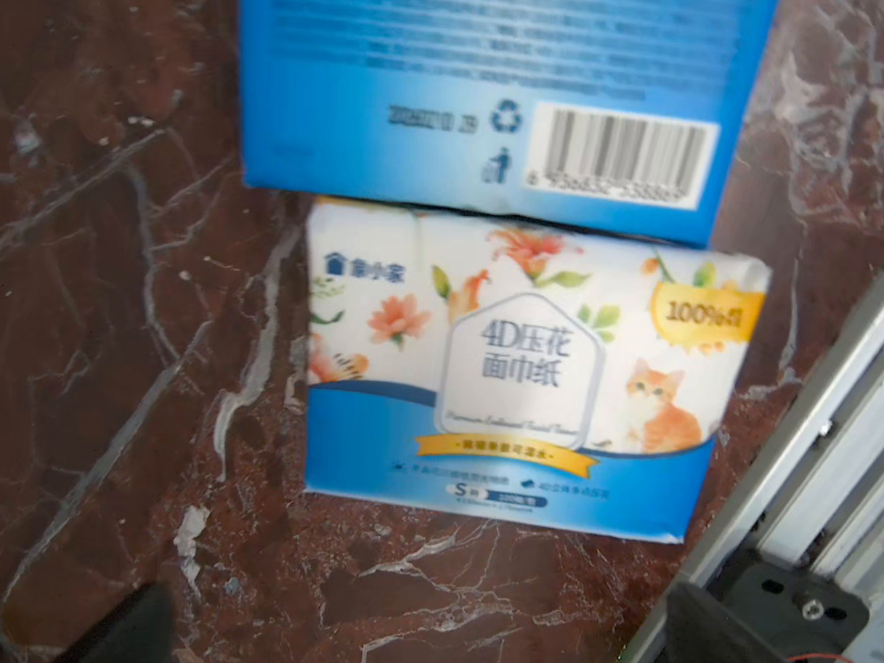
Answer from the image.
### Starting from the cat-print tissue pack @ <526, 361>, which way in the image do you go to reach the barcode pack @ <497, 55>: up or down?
up

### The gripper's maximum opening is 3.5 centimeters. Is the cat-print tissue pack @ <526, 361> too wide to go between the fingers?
yep

